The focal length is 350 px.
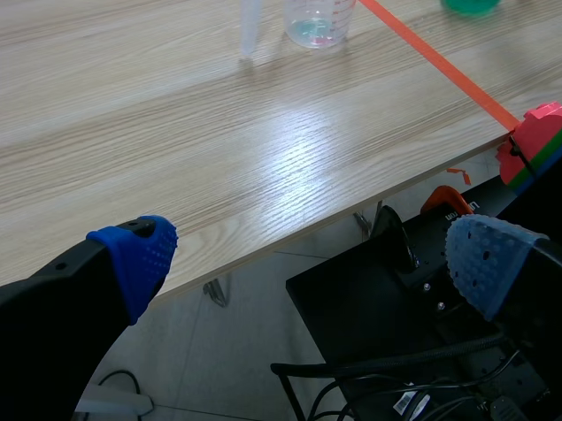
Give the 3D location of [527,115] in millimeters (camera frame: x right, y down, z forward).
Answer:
(226, -87, 315)

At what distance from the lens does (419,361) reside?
0.405 m

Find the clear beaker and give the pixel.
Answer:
(319, 19)

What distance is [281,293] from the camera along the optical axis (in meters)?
0.983

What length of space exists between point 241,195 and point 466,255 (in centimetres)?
22.1

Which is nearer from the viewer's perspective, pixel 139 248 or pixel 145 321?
pixel 139 248

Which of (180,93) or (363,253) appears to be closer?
(180,93)

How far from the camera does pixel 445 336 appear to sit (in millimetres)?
447

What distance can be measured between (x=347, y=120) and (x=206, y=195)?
156 mm

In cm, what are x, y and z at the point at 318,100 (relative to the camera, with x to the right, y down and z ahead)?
(3.8, -11.3, 35.8)

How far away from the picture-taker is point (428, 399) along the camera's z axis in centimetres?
39.2

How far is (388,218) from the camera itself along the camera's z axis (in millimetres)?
499

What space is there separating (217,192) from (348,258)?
281 millimetres

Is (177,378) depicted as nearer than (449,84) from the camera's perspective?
No

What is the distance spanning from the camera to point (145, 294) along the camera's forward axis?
9.9cm

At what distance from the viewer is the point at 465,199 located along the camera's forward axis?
0.563m

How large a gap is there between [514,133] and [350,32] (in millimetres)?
218

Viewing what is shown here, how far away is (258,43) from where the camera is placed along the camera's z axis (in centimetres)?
40.6
